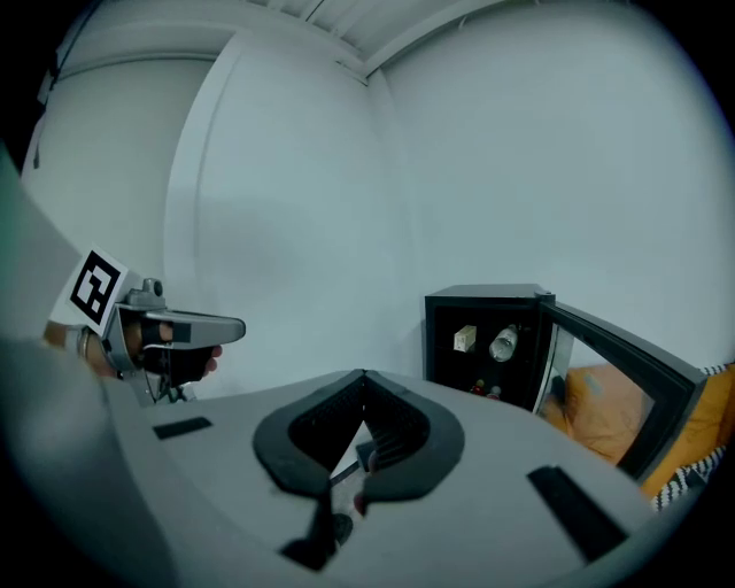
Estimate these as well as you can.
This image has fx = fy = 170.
Could you estimate how far point [346, 335] is from the camera? Round it. 76 centimeters
Say which is more distant from the camera: point [490, 226] or point [394, 211]. point [394, 211]
Find the distance between point [300, 292] and the camera. Round it. 62 centimeters
Which of point [477, 264] and point [472, 303] is at the greater distance from the camera? point [477, 264]
How far off is point [366, 268] from point [346, 335]? Round it. 34 centimeters
what is distance of point [366, 268] to the camera
Round it. 86 centimeters
Estimate how far point [490, 226] lies from point [477, 264] in the physical scene. Round it. 19 centimeters
Distance between point [394, 211] and point [300, 292] please
Round it. 70 centimeters
